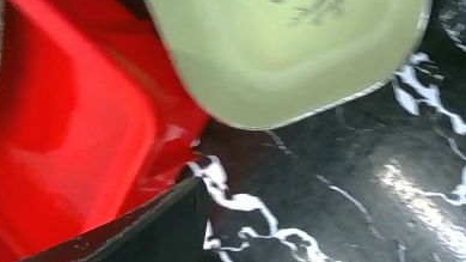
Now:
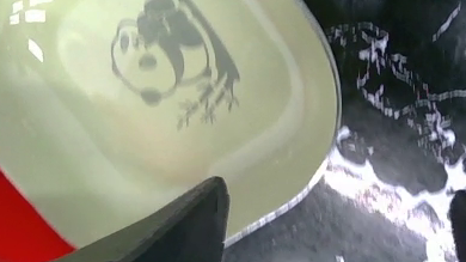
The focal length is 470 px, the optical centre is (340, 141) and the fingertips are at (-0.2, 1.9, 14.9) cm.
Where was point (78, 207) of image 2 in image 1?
[200, 66]
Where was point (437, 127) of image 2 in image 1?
out of view
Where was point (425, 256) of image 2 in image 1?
[460, 181]
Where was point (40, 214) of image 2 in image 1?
[175, 60]
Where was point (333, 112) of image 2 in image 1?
[413, 35]
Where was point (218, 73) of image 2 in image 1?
out of view
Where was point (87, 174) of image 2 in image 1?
[213, 44]
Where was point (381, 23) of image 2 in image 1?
out of view
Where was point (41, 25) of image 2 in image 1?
out of view
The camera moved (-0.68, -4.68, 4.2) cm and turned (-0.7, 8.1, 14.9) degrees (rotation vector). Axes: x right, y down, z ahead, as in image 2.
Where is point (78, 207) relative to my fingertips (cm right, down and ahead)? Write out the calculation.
Match in image 1: (200, 66)
Lens distortion: small
Corrected for the turn = (200, 66) rotated by (0.7, -8.1, -14.9) degrees = (108, 105)
Shift in y = 105 − 207 = -102 px
Pixels from centre = 105 − 141 = -36 px
Depth = (focal length × move down − pixels from centre × move ahead) ÷ shift = (470 × (-4.68) − (-36) × 4.2) ÷ (-102) = (-2199.6 − (-151.2)) ÷ (-102) = -2048.4 ÷ (-102) = 20.1 cm
Right of the camera ≈ -11.4 cm
Down from the camera ≈ 2.9 cm
From the fingertips = (right, down, depth) − fingertips = (-11.4, 2.9, 20.1) − (-0.2, 1.9, 14.9) = (-11.2, 1.0, 5.2) cm
Between the fingers? no
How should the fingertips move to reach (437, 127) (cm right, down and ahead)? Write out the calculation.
Match in image 1: out of view, so can't triangulate
Depth ≈ 19.0 cm
Right of the camera = (x − centre x) × depth ÷ focal length = (437 − 340) × 19.0 ÷ 470 = 3.9 cm
Down from the camera = (y − centre y) × depth ÷ focal length = (127 − 141) × 19.0 ÷ 470 = -0.6 cm
From the fingertips = (right, down, depth) − fingertips = (3.9, -0.6, 19.0) − (-0.2, 1.9, 14.9) = (4.1, -2.5, 4.1) cm
Between the fingers? no
